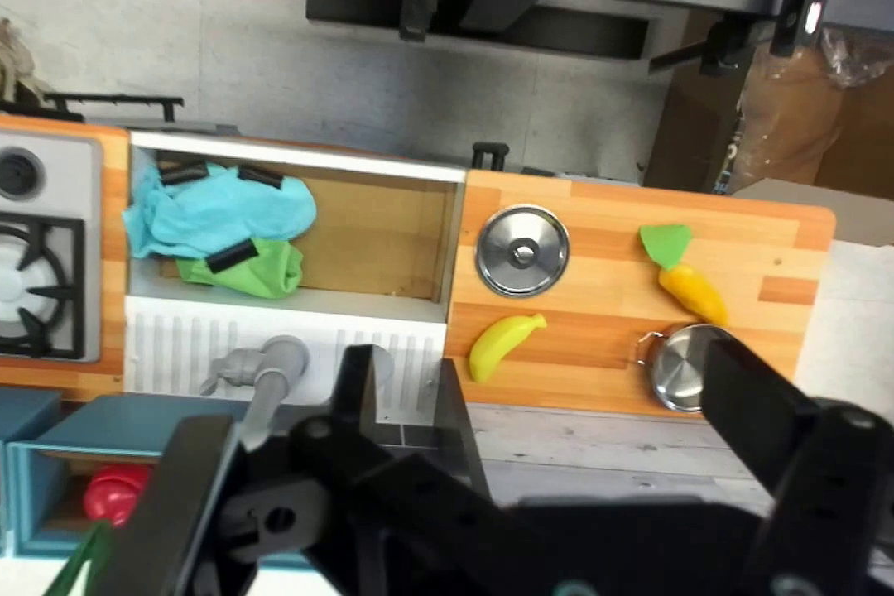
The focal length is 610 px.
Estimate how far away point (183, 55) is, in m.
1.154
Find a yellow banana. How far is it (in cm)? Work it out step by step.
Location: (507, 334)
Endpoints: (470, 370), (528, 316)
Apparent span = sqrt((528 - 470)^2 + (370 - 316)^2) = 79 px
Physical span: about 8.3 cm
Distance = focal length * physical span / apparent span = 610 * 8.3 / 79 = 64.1 cm
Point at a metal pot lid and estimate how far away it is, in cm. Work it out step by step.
Location: (521, 247)
Endpoints: (476, 251), (569, 251)
Apparent span = 569 - 476 = 93 px
Physical span: about 9.6 cm
Distance = focal length * physical span / apparent span = 610 * 9.6 / 93 = 63.0 cm
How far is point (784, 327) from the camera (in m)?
0.667
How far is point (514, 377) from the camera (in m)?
0.655
